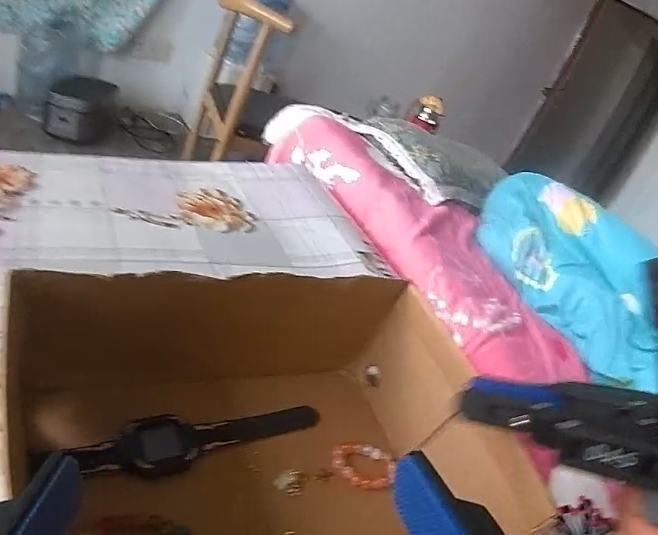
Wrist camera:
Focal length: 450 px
which is deeper pixel x=481, y=279 or pixel x=277, y=88
Answer:
I'd go with pixel x=277, y=88.
Which of pixel x=106, y=511 and pixel x=261, y=253 is at the front, depth-wise?
Answer:
I'd say pixel x=106, y=511.
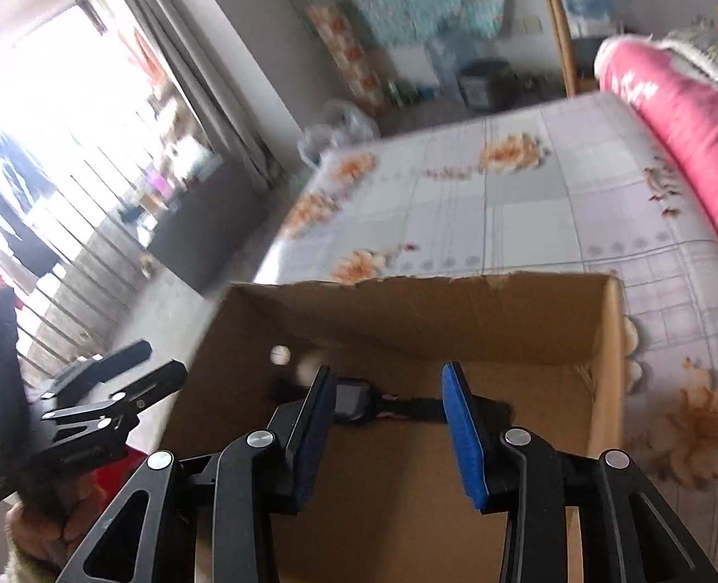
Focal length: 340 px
Which of pixel x=410, y=520 and pixel x=308, y=425 is at the front, depth-wise?
Answer:
I'd say pixel x=308, y=425.
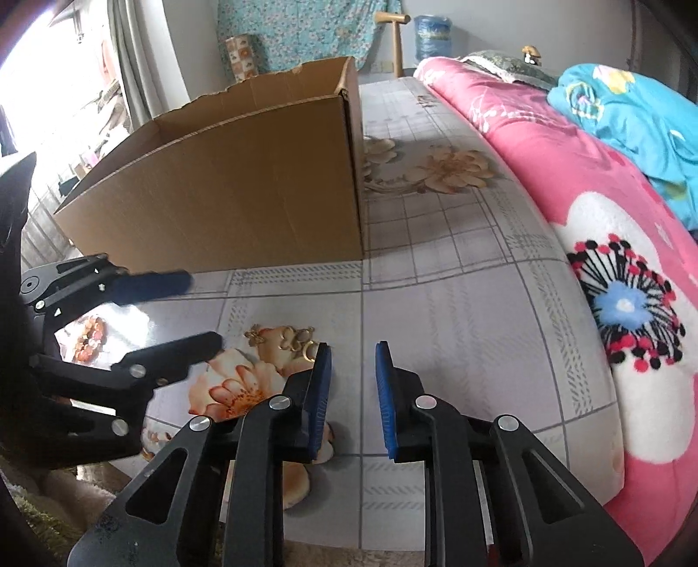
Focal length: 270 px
Which of pixel x=311, y=257 and pixel x=539, y=113 is at the front, depth-wise?
Answer:
I'd say pixel x=311, y=257.
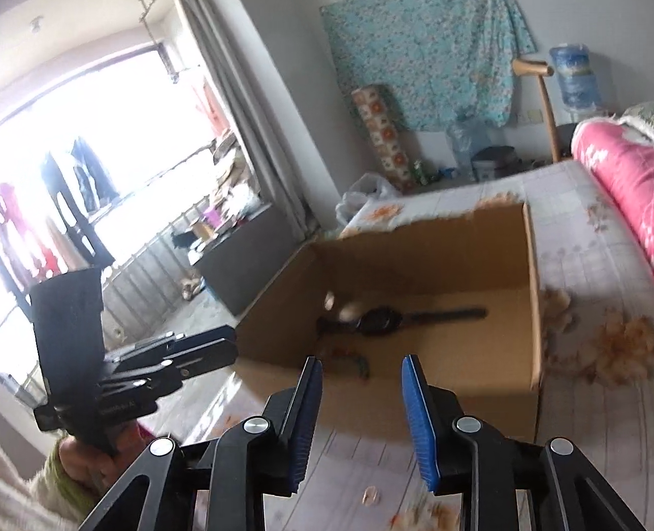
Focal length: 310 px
Which of pixel x=377, y=180 and pixel x=444, y=252 is at the front, depth-wise?
Answer:
I'd say pixel x=444, y=252.
